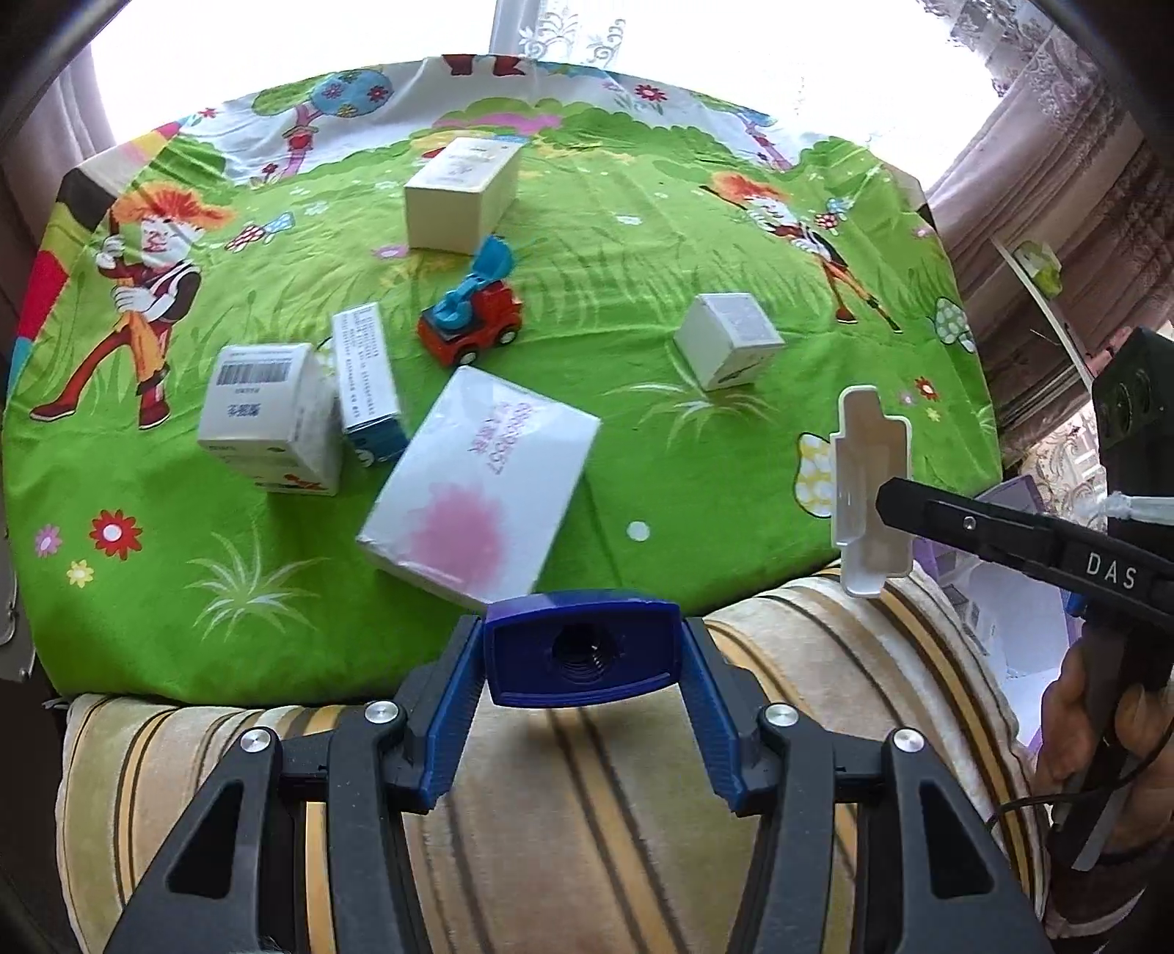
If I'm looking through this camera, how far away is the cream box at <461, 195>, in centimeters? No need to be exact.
22 centimeters
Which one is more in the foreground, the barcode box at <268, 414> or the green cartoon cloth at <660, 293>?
the barcode box
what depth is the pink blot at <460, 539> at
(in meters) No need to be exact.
0.16 meters
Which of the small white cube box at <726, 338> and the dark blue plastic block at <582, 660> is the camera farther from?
the small white cube box
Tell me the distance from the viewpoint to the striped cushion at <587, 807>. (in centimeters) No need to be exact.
10 centimeters
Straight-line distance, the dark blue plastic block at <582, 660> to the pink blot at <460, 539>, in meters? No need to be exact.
0.07 meters
